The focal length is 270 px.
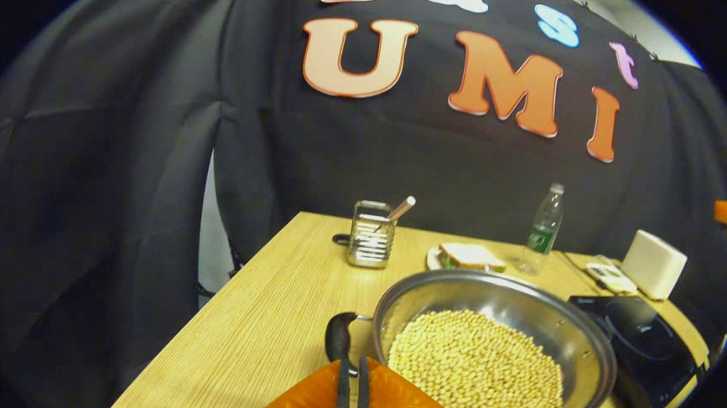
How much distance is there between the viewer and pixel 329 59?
2.170 ft

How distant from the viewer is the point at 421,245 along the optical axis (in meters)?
0.60

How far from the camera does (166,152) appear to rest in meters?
0.52

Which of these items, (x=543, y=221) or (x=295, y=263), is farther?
(x=543, y=221)

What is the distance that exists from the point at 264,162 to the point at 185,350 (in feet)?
2.26

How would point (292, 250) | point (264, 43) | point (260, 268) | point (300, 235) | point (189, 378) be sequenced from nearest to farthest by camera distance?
point (189, 378) < point (260, 268) < point (292, 250) < point (300, 235) < point (264, 43)

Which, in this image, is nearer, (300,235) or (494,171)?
(300,235)

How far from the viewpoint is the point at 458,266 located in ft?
1.43

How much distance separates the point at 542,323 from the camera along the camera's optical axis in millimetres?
265

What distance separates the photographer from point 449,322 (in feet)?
0.94

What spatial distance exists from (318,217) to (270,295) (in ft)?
1.20

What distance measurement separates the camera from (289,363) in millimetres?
210

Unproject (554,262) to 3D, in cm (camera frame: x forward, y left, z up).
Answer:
(58.9, -53.3, -16.6)

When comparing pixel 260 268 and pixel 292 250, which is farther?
pixel 292 250

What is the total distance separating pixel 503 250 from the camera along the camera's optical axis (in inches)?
25.74

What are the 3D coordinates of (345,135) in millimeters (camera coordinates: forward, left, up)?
(731, 50, 220)

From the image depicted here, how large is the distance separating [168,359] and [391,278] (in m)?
0.35

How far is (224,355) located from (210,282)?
84.4cm

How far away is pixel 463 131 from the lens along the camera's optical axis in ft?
2.24

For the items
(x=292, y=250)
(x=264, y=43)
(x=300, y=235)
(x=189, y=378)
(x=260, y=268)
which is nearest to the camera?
(x=189, y=378)

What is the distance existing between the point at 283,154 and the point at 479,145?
567 mm

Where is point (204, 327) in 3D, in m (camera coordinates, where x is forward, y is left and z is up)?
(0.227, 0.175, -0.149)

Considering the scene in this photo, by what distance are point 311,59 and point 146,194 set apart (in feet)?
1.96
